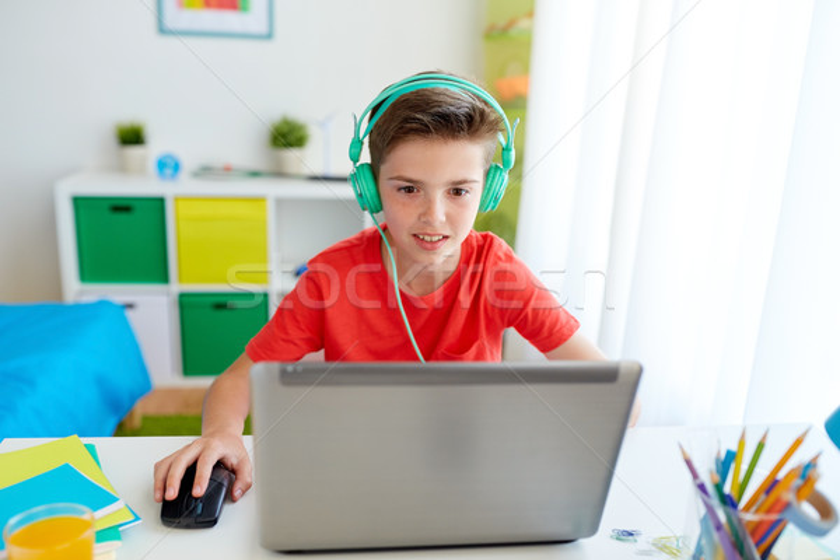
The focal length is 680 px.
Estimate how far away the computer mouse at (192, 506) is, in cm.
73.3
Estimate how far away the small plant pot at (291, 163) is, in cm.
265.8
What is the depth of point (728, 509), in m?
0.56
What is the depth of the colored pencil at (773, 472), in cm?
58.9
